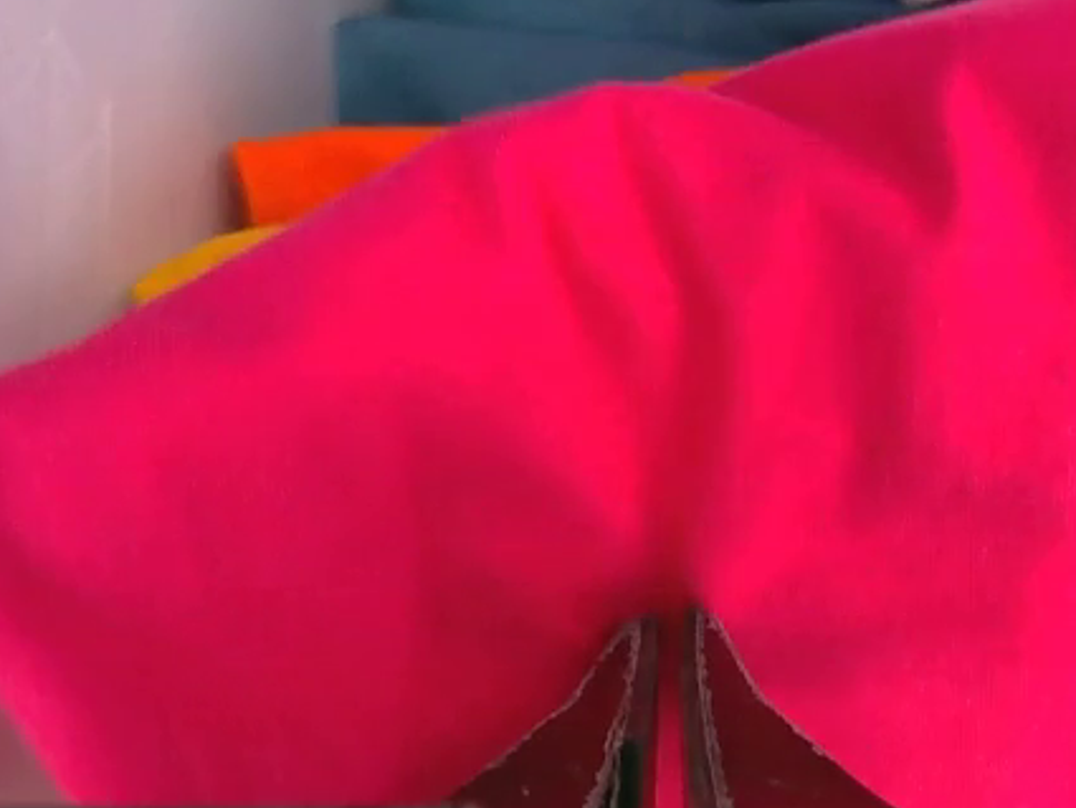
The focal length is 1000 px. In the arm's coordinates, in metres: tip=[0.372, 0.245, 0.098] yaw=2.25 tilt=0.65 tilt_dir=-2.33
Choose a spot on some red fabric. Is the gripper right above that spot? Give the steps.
Red fabric: at (1008, 348)
Where the gripper would land: (666, 633)
Offset right in the image ≈ 0.047 m
Offset up in the image ≈ 0.043 m
Image right, in the arm's axes = (cos(yaw), sin(yaw)) = (cos(2.25), sin(2.25)) = (-0.628, 0.778)
Image up, in the arm's axes = (-sin(yaw), cos(yaw)) = (-0.778, -0.628)
Move = offset right × image right + offset up × image up = 0.047 × (-0.628, 0.778) + 0.043 × (-0.778, -0.628) = (-0.063, 0.010) m
New position = tip + move = (0.372, 0.245) + (-0.063, 0.010) = (0.309, 0.255) m
Distance to move = √((-0.063)² + 0.010²) = 0.064 m
Lined up (within 0.02 m)? 0.064 ≥ 0.02, so no
